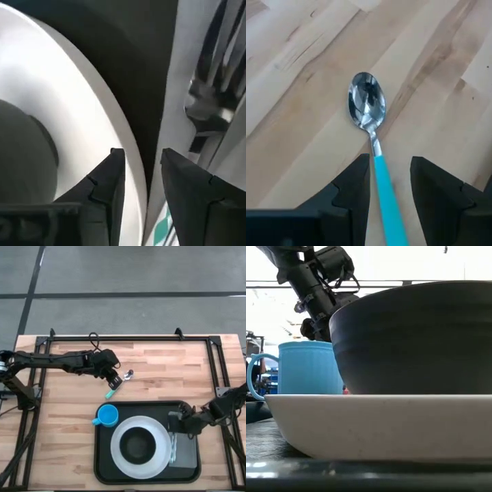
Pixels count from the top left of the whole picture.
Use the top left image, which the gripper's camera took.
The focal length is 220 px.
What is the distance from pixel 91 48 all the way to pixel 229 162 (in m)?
0.105

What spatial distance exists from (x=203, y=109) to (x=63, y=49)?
80 mm

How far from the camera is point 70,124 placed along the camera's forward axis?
0.620 ft

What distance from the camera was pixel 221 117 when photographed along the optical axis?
0.103 m

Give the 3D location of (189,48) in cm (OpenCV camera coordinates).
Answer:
(2.9, -3.3, 9.7)

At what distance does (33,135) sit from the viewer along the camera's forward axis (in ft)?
0.617

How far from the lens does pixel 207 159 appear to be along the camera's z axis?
11.7 cm

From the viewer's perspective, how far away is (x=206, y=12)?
0.088 meters

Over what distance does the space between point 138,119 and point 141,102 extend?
0.013m

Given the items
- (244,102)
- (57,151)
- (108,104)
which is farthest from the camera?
(57,151)

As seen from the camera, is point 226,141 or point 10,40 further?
point 10,40

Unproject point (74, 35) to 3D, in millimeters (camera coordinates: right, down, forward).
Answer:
(-32, -58, 148)

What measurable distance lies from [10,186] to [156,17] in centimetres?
14.1

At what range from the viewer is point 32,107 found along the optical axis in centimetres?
22.0

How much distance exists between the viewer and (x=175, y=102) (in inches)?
4.42

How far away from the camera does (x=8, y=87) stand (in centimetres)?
23.8

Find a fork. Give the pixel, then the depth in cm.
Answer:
[220,81], 9.6 cm
